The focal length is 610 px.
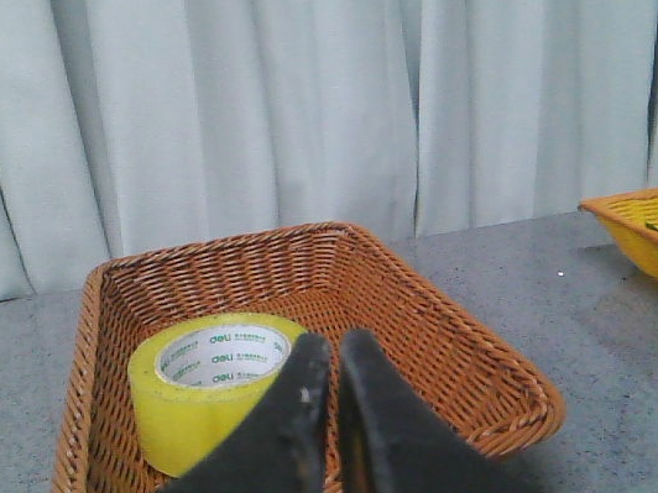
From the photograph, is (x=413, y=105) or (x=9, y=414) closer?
(x=9, y=414)

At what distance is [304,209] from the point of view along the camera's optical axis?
703 mm

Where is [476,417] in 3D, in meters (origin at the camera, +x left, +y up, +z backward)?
(-0.083, -0.096, -0.347)

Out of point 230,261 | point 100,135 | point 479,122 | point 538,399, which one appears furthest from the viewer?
point 479,122

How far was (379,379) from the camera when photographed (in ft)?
0.301

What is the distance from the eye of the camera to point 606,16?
737mm

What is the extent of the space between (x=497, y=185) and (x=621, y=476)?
1.544 feet

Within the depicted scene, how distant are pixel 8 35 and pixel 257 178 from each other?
265 mm

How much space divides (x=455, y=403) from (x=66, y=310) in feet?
1.298

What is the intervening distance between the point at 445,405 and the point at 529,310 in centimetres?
20.2

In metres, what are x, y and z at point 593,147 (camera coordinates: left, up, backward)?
(-0.345, 0.129, -0.798)

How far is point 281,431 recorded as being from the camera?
7.6cm

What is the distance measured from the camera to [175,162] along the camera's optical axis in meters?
0.625

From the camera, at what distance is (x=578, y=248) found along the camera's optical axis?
666mm

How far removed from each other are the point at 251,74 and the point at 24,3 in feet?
0.695

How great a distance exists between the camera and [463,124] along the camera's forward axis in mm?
707

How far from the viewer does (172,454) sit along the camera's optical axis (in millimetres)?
333

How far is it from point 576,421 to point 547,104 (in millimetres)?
451

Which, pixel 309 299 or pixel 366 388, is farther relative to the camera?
pixel 309 299

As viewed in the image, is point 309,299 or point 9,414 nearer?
point 9,414

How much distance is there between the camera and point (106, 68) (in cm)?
57.8

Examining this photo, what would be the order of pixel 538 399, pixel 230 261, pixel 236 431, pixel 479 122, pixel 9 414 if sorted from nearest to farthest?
pixel 236 431 < pixel 538 399 < pixel 9 414 < pixel 230 261 < pixel 479 122

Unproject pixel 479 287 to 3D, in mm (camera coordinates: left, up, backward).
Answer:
(-145, -39, -589)
